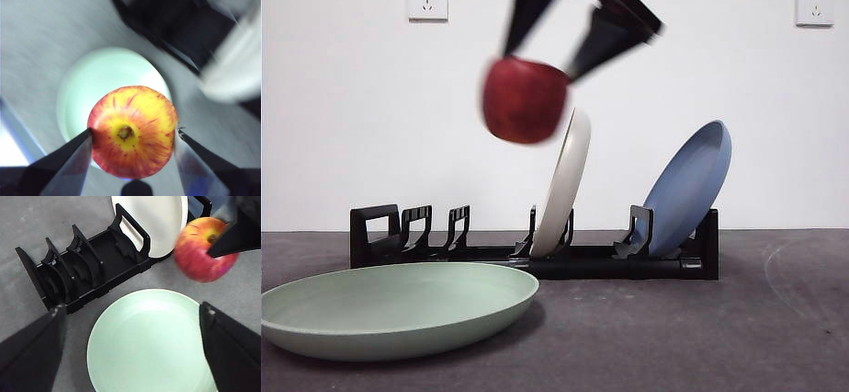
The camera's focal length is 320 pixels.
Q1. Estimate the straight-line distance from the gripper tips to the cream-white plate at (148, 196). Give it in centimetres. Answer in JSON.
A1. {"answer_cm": 43.9}

